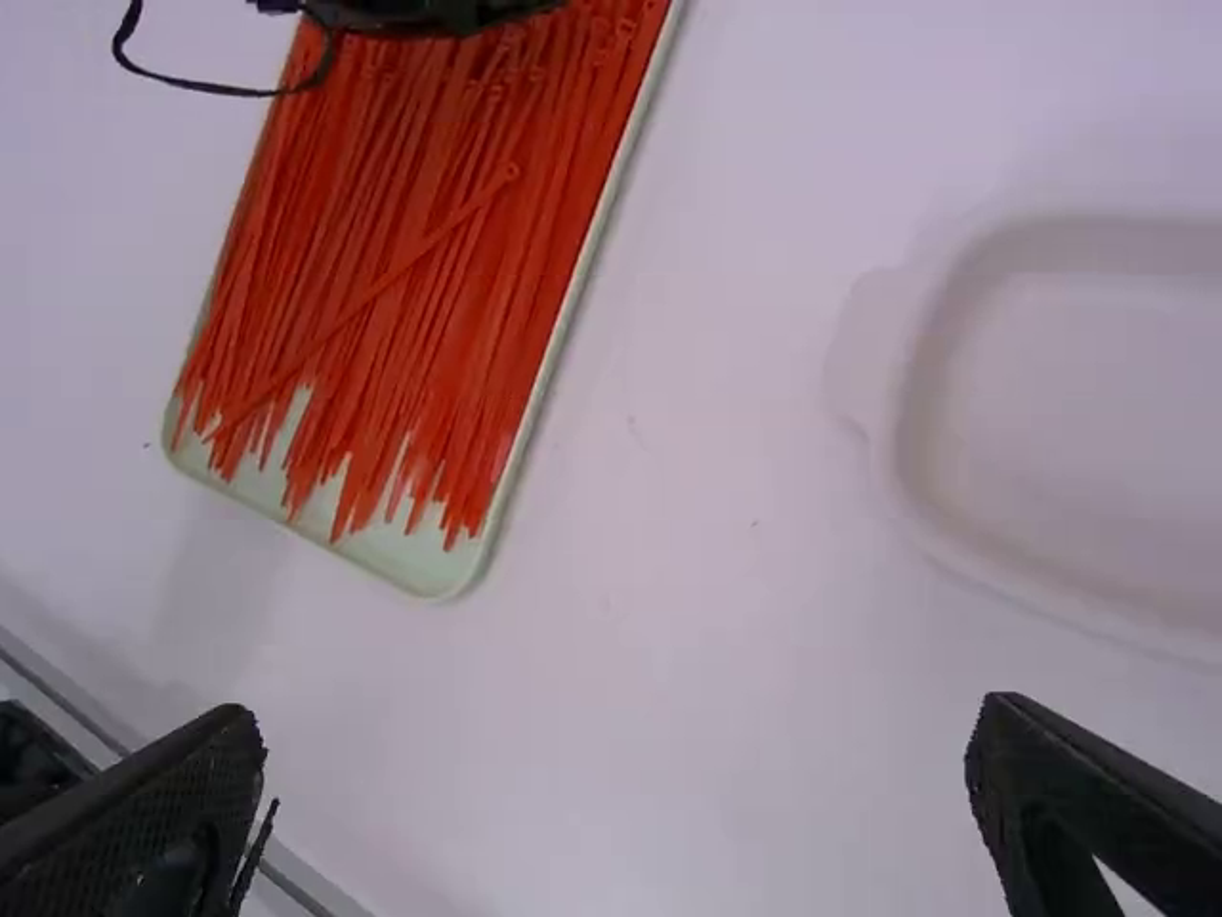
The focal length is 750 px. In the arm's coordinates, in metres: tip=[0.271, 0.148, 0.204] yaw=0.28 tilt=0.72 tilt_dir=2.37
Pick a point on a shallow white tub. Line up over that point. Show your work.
Shallow white tub: pixel (1070, 423)
Where the gripper would land: (852, 633)
Error right in the image ≈ 0.086 m
Error up in the image ≈ 0.079 m
Image right, in the arm's axes = (cos(yaw), sin(yaw)) = (cos(0.28), sin(0.28)) = (0.961, 0.276)
Image up, in the arm's axes = (-sin(yaw), cos(yaw)) = (-0.276, 0.961)
Move = error right · image right + error up · image up = 0.086 · (0.961, 0.276) + 0.079 · (-0.276, 0.961) = (0.061, 0.100) m
Target = tip + move = (0.271, 0.148) + (0.061, 0.100) = (0.332, 0.248) m
Distance to move = √(0.061² + 0.100²) = 0.117 m
Lined up before moving (within 0.02 m)? 0.117 ≥ 0.02, so no
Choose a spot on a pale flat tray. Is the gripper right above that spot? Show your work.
Pale flat tray: pixel (411, 558)
Where the gripper would land: (852, 633)
Error right in the image ≈ -0.225 m
Error up in the image ≈ 0.036 m
Image right, in the arm's axes = (cos(yaw), sin(yaw)) = (cos(0.28), sin(0.28)) = (0.961, 0.276)
Image up, in the arm's axes = (-sin(yaw), cos(yaw)) = (-0.276, 0.961)
Move = error right · image right + error up · image up = -0.225 · (0.961, 0.276) + 0.036 · (-0.276, 0.961) = (-0.226, -0.028) m
Target = tip + move = (0.271, 0.148) + (-0.226, -0.028) = (0.045, 0.120) m
Distance to move = √((-0.226)² + (-0.028)²) = 0.228 m
Lined up (within 0.02 m)? 0.228 ≥ 0.02, so no
